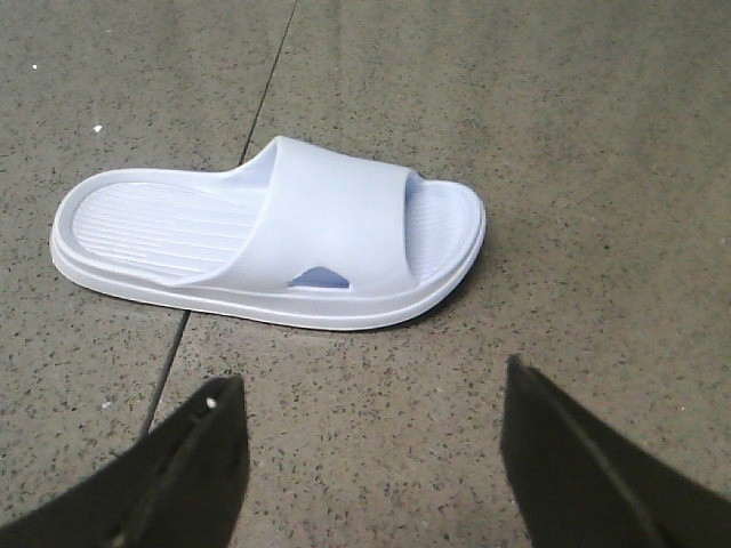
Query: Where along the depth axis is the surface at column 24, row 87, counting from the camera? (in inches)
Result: Around 17.3 inches.
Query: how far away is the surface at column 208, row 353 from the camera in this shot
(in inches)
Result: I'd estimate 11.4 inches.
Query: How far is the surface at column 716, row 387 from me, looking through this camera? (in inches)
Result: About 11.0 inches.
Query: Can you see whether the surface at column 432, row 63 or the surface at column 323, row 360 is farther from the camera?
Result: Probably the surface at column 432, row 63.
